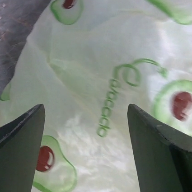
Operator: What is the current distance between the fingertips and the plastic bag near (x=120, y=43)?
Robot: Approx. 5.6 centimetres.
